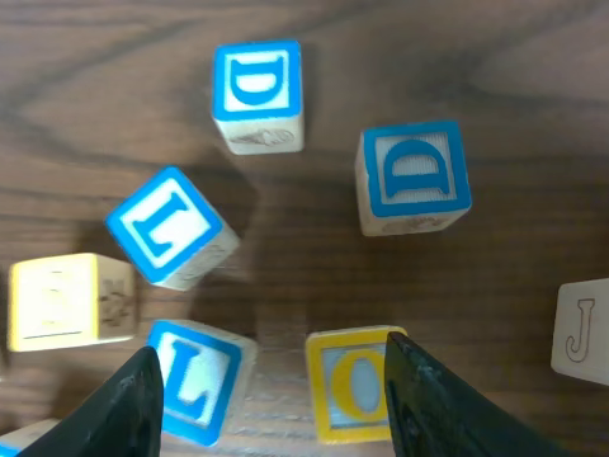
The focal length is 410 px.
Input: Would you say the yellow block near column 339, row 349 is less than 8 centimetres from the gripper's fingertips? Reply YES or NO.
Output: YES.
